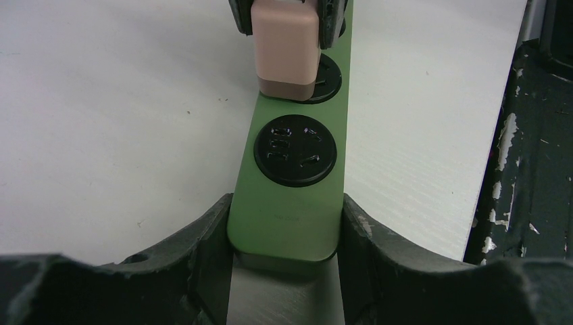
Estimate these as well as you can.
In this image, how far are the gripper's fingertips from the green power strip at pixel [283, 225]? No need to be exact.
4 centimetres
